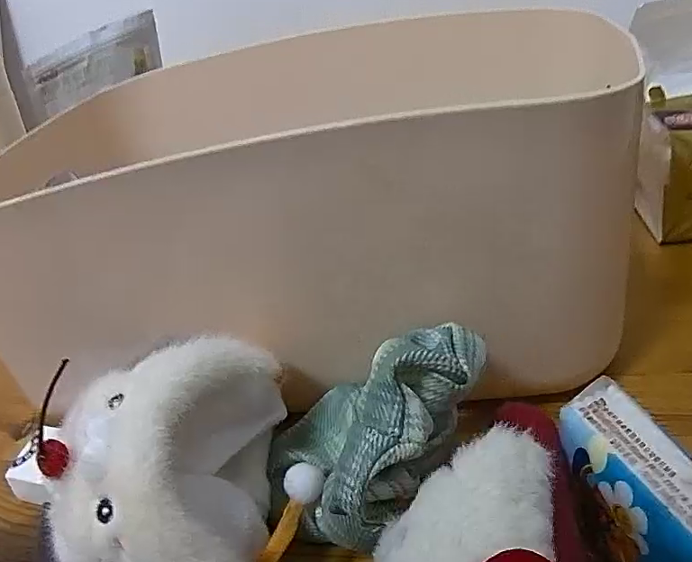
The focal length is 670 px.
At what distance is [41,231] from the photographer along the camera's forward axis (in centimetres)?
22.2

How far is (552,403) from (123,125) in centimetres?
31.2

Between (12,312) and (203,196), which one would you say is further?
(12,312)

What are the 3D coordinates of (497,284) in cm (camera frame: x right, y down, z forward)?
(4.7, 0.1, 20.7)

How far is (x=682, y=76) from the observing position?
32.5 cm

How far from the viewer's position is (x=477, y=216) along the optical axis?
0.638 feet

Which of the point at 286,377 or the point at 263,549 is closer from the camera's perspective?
the point at 263,549

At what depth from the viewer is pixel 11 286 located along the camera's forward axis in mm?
245

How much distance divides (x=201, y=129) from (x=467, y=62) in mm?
164

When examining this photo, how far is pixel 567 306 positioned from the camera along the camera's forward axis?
0.212 metres

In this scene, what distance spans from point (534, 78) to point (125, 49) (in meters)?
0.353

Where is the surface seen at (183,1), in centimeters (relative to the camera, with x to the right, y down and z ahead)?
(-19.0, -31.4, 69.0)

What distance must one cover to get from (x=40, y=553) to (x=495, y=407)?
6.86 inches

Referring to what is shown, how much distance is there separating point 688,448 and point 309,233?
148mm

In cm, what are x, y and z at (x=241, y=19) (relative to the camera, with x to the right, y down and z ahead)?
(-12.1, -28.5, 68.8)

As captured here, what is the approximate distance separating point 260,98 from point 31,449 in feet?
0.765

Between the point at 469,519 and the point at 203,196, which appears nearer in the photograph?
the point at 469,519

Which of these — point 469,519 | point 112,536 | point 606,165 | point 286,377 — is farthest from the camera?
point 286,377

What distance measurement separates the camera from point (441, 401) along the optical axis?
181 mm

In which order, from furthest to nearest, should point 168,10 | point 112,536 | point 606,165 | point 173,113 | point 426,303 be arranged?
point 168,10, point 173,113, point 426,303, point 606,165, point 112,536

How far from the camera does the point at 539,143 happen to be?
0.179 meters

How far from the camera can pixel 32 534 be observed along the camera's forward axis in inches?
9.79

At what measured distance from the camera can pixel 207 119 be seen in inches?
16.02
